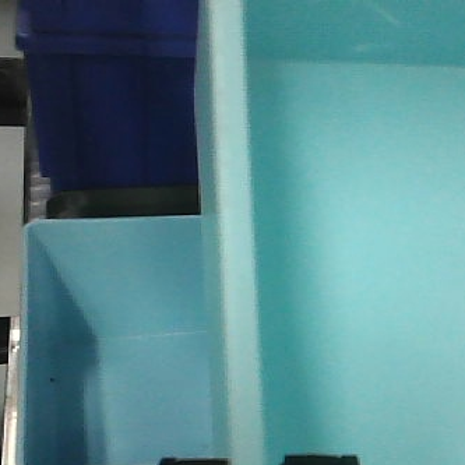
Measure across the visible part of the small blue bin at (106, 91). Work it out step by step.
True span ≈ 15.2 cm
Opposite edges: (106, 35), (108, 186)
Span in pixels = √((108 − 106)² + (186 − 35)²) = 151 px
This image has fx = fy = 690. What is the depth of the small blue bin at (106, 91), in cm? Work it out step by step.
Depth = focal length × true span ÷ span in pixels = 690 × 15.2 ÷ 151 = 69.5 cm
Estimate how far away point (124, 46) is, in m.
0.651
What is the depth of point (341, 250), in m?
0.196
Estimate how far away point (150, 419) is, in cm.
52.7
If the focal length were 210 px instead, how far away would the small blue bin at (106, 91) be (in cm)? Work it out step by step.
Depth = focal length × true span ÷ span in pixels = 210 × 15.2 ÷ 151 = 21.1 cm
